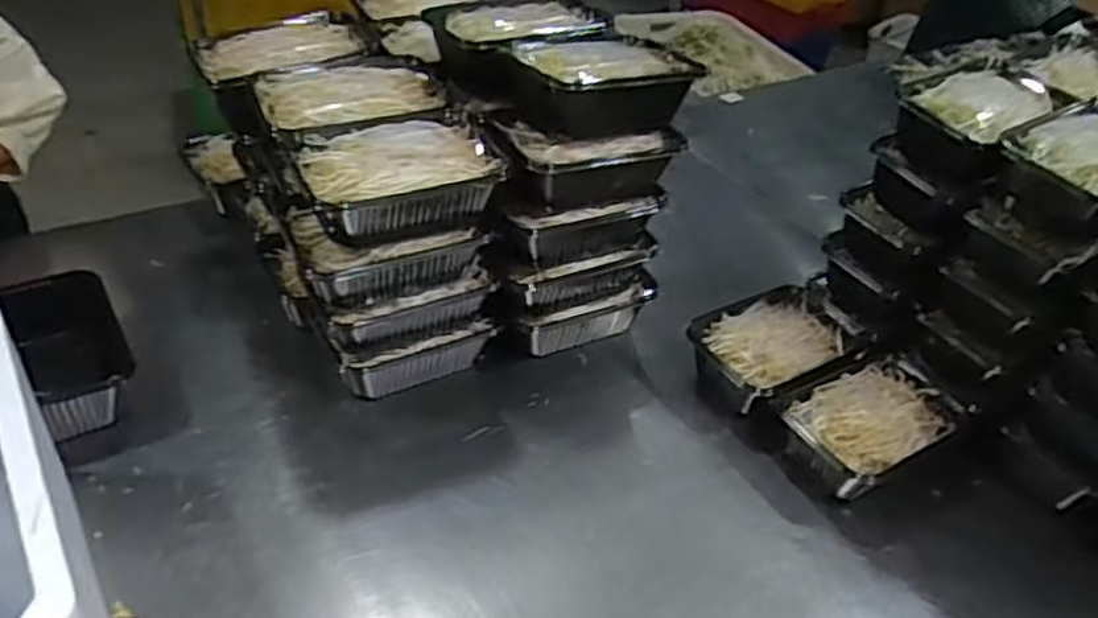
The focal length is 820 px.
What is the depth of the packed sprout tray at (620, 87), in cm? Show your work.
Opposite edges: (513, 84), (706, 71)
True size ≈ 18.8 cm
Size in pixels = √((706 − 513)² + (84 − 71)²) = 193 px
Depth = focal length × true size / size in pixels = 820 × 18.8 / 193 = 79.9 cm
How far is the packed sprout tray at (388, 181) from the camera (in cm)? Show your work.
Opposite edges: (308, 198), (500, 157)
True size ≈ 17.6 cm
Size in pixels = √((500 − 308)² + (198 − 157)²) = 196 px
Depth = focal length × true size / size in pixels = 820 × 17.6 / 196 = 73.6 cm
